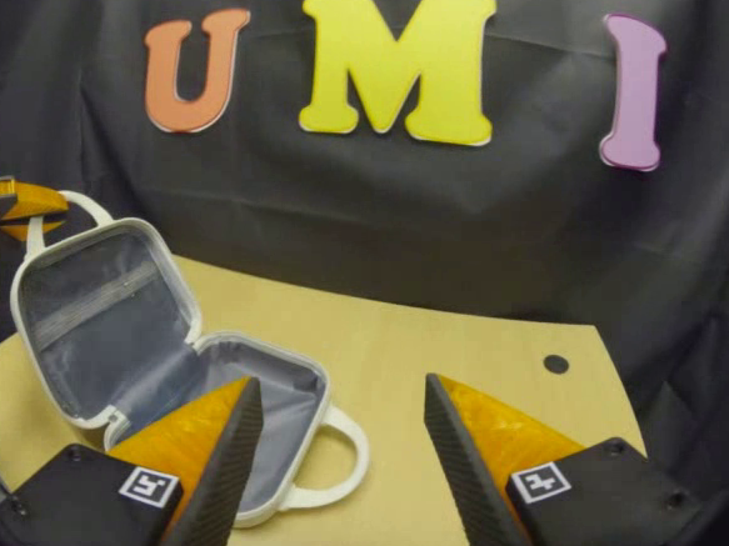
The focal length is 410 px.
the spot at pixel (653, 427) → the spot at pixel (387, 280) length (meters) ... 0.925
the spot at pixel (594, 73) camera range (meters) ... 0.556
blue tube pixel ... not in view
table in frame ... yes
